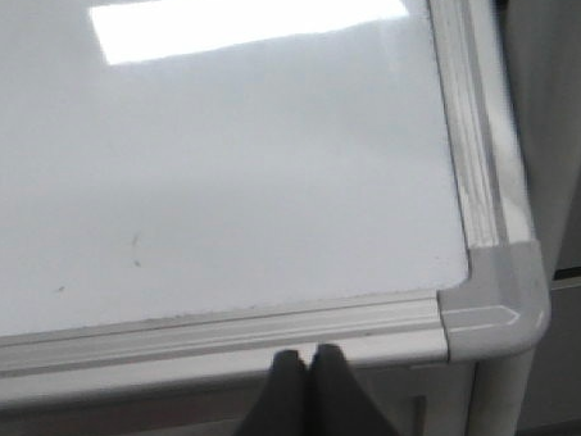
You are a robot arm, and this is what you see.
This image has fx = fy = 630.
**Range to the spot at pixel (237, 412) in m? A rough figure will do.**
0.21

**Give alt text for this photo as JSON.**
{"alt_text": "Lower right corner of a framed whiteboard with a bright reflection near the top and a dark blurry shape at the bottom edge"}

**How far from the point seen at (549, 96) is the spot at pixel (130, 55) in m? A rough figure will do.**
0.13

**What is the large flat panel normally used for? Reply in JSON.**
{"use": "writing and drawing on with dry-erase markers"}

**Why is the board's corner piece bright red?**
It isn't red; it's grey.

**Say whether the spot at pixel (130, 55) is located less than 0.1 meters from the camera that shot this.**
no

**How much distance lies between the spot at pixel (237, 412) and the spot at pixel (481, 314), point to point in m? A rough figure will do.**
0.08

